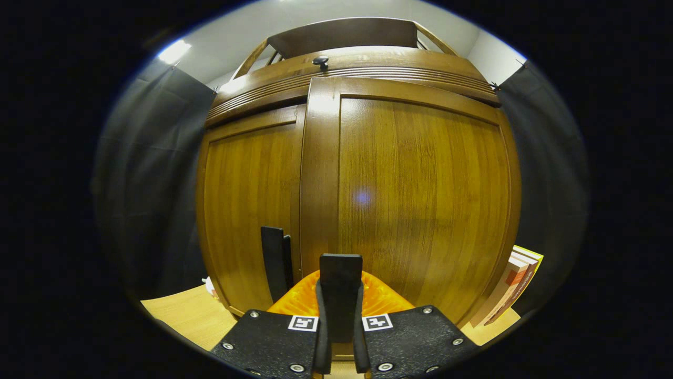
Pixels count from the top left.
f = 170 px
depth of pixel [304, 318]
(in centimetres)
Roughly 6.5 cm.
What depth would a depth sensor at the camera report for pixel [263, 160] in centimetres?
Roughly 24.0 cm.
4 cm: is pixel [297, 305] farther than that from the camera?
Yes.
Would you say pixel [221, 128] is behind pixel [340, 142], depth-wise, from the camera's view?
Yes.
